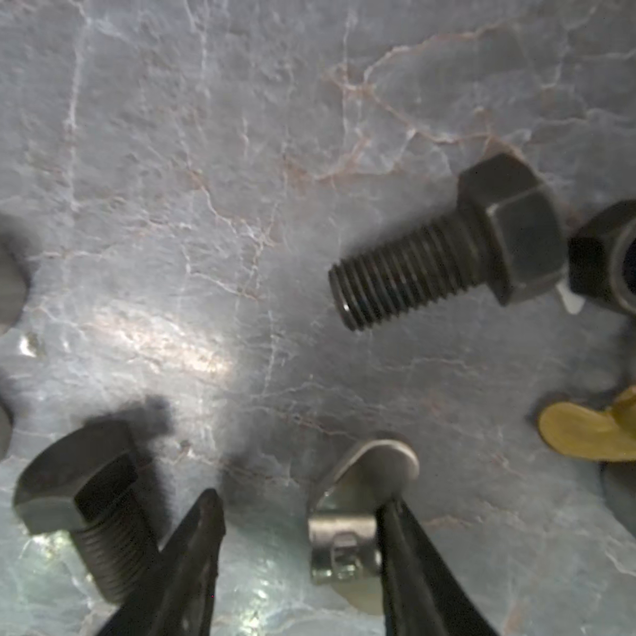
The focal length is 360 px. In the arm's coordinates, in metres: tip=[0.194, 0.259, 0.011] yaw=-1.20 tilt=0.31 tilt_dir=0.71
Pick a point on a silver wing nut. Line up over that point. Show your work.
Silver wing nut: pixel (347, 512)
Going straight down, the gripper lands at: (292, 499)
Error right in the picture ≈ 0.014 m
Error up in the picture ≈ 0.003 m
Picture right, in the arm's axes = (cos(yaw), sin(yaw)) = (cos(-1.20), sin(-1.20)) = (0.362, -0.932)
Picture up, in the arm's axes = (-sin(yaw), cos(yaw)) = (0.932, 0.362)
Move = error right × picture right + error up × picture up = 0.014 × (0.362, -0.932) + 0.003 × (0.932, 0.362) = (0.008, -0.012) m
Goal = tip + move = (0.194, 0.259) + (0.008, -0.012) = (0.202, 0.247) m
Distance to move = √(0.008² + (-0.012)²) = 0.014 m
Lined up before moving (within 0.02 m)? 0.014 < 0.02, so yes
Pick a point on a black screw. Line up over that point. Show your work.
Black screw: pixel (87, 512)
Going straight down, the gripper lands at: (292, 499)
Error right in the picture ≈ -0.042 m
Error up in the picture ≈ 0.012 m (measured parallel to the ground, though from here the point appears below the landing spot)
Picture right, in the arm's axes = (cos(yaw), sin(yaw)) = (cos(-1.20), sin(-1.20)) = (0.362, -0.932)
Picture up, in the arm's axes = (-sin(yaw), cos(yaw)) = (0.932, 0.362)
Move = error right × picture right + error up × picture up = -0.042 × (0.362, -0.932) + 0.012 × (0.932, 0.362) = (-0.004, 0.043) m
Goal = tip + move = (0.194, 0.259) + (-0.004, 0.043) = (0.190, 0.302) m
Distance to move = √((-0.004)² + 0.043²) = 0.043 m
Lined up before moving (within 0.02 m)? 0.043 ≥ 0.02, so no
